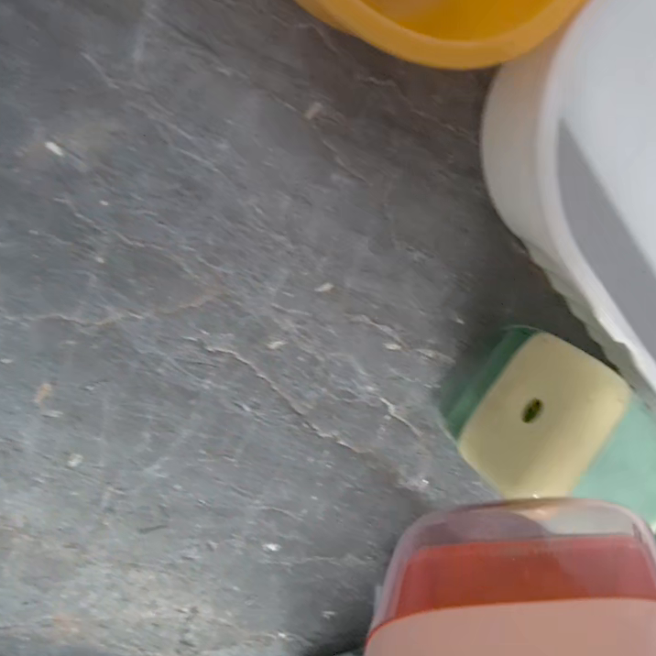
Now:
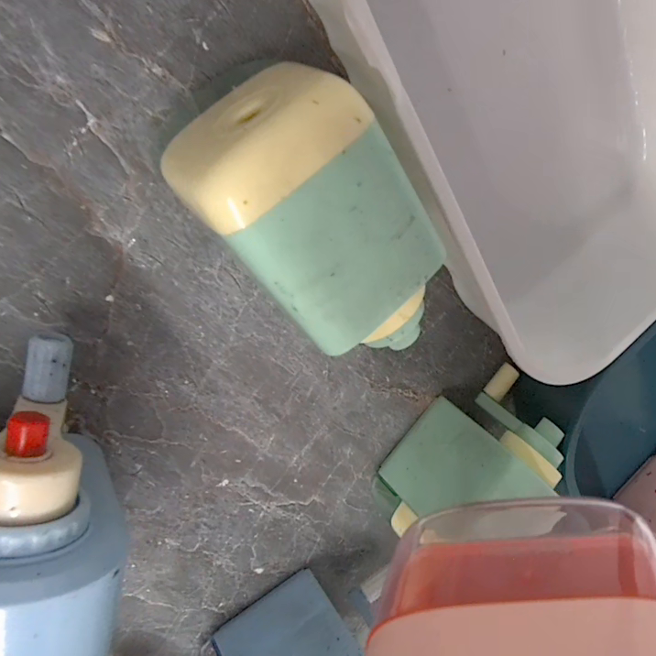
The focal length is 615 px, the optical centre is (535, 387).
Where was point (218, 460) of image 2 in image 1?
hidden
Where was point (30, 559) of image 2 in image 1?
out of view
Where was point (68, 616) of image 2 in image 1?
out of view
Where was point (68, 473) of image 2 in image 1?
out of view
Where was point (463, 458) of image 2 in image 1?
out of view
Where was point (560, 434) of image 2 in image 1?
out of view
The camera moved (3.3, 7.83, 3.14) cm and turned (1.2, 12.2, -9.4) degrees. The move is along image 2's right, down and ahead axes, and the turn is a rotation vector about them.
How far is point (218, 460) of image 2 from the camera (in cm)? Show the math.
Match in image 1: hidden, so can't triangulate
Estimated depth: about 26.5 cm
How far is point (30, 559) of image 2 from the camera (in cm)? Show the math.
Match in image 1: out of view, so can't triangulate
Estimated depth: about 16.2 cm
